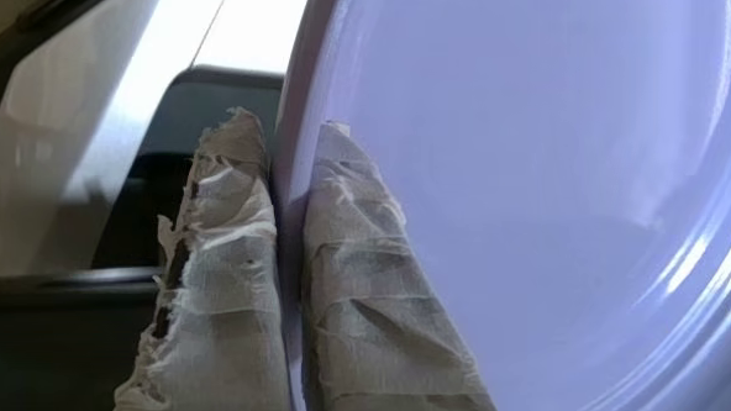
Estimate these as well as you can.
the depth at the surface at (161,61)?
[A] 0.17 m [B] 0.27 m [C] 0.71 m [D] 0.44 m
D
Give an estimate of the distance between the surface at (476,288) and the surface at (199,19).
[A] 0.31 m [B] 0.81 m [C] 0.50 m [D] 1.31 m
A
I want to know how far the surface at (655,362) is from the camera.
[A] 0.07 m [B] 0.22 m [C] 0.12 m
B
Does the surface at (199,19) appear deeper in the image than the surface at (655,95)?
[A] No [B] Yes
B
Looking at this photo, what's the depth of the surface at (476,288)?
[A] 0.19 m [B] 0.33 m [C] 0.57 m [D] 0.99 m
A
